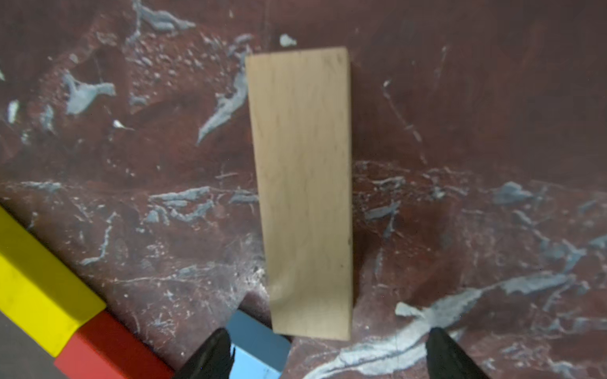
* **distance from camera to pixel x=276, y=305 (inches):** 3.9
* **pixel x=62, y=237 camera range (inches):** 5.4
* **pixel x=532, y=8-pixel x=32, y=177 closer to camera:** pixel x=532, y=8
